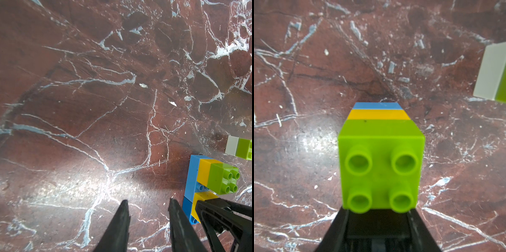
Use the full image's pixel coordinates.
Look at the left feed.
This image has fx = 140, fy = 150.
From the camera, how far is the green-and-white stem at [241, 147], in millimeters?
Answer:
213 mm
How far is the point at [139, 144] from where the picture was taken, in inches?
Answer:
7.0 in
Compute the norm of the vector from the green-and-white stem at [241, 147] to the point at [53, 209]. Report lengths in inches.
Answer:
10.9 in
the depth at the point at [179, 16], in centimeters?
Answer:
17.6 cm
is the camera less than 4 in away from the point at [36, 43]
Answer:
No
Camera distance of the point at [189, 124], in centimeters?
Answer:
20.1 cm
